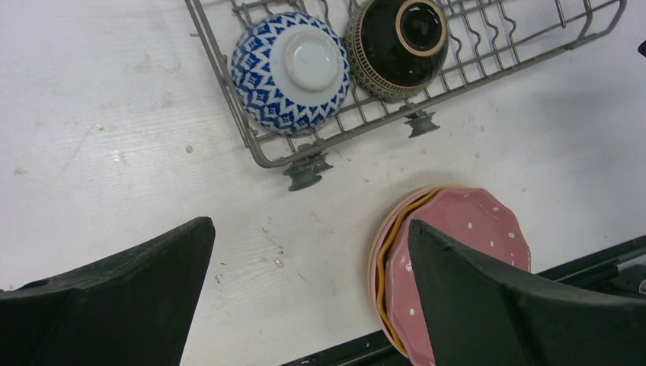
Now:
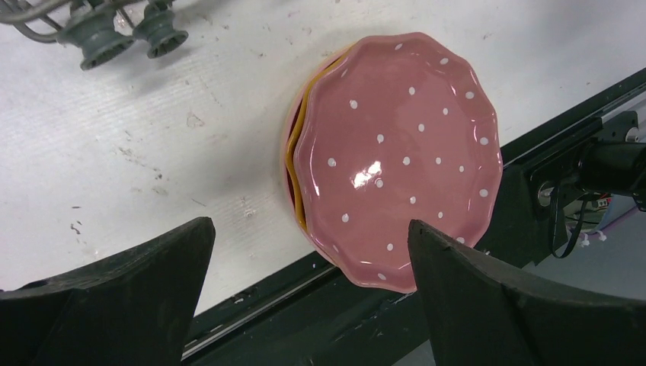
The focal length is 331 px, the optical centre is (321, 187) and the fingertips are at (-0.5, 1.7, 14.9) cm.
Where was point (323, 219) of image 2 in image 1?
[396, 308]
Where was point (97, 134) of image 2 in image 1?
[251, 216]
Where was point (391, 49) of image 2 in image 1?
[461, 197]
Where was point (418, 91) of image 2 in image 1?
[474, 226]
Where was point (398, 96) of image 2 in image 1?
[460, 228]
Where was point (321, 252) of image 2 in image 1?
[387, 332]
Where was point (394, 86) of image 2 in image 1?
[459, 221]
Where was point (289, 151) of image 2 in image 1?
[382, 253]
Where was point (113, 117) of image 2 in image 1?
[265, 206]
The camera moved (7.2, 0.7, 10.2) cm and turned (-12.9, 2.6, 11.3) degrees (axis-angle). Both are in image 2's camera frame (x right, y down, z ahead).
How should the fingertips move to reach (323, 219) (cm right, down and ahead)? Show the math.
In image 1: (396, 308)
Lens distortion: small
Without the rotation = (396, 308) rotated by (12.9, -2.6, -11.3) degrees = (391, 214)
Disparity in x = 391 - 323 = 68 px
Pixels from centre = 391 - 321 = 70 px
Depth = (focal length * move right - pixels from centre * move ahead) / disparity = (331 * 7.2 - 70 * 10.2) / 68 = (2383.2 - 714) / 68 = 1669.2 / 68 = 24.5 cm
Right of the camera = (x - centre x) * depth / focal length = (323 - 321) * 24.5 / 331 = 0.1 cm
Down from the camera = (y - centre y) * depth / focal length = (219 - 187) * 24.5 / 331 = 2.4 cm
Offset = (right, down, depth) - fingertips = (0.1, 2.4, 24.5) - (-0.5, 1.7, 14.9) = (0.6, 0.7, 9.6) cm
Between the fingers? no
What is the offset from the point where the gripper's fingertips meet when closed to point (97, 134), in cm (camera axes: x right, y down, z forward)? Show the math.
In image 1: (251, 216)
Lens distortion: small
Without the rotation = (251, 216) rotated by (12.9, -2.6, -11.3) degrees = (235, 156)
Disparity in x = 235 - 97 = 138 px
Pixels from centre = 235 - 321 = -86 px
Depth = (focal length * move right - pixels from centre * move ahead) / disparity = (331 * 7.2 - (-86) * 10.2) / 138 = (2383.2 - (-877.2)) / 138 = 3260.4 / 138 = 23.6 cm
Right of the camera ~ -16.2 cm
Down from the camera ~ -3.8 cm
Offset = (right, down, depth) - fingertips = (-16.2, -3.8, 23.6) - (-0.5, 1.7, 14.9) = (-15.7, -5.5, 8.7) cm
Between the fingers? no
